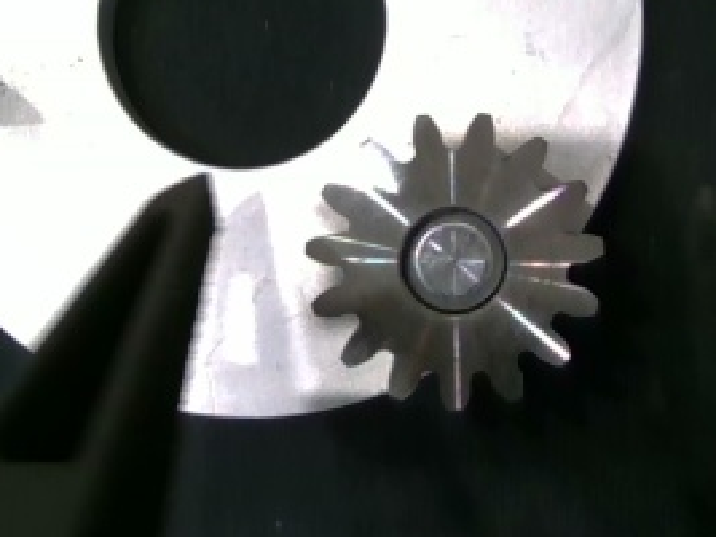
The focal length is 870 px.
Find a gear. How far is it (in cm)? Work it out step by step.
Location: (462, 245)
Edges: (343, 352), (574, 180)
Size in pixels = √((574 − 343)² + (352 − 180)²) = 288 px
Actual size ≈ 4.2 cm
Depth = focal length × actual size / size in pixels = 870 × 4.2 / 288 = 12.7 cm
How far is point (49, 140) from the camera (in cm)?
15.2
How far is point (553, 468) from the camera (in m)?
0.157
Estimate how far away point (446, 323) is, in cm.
12.6
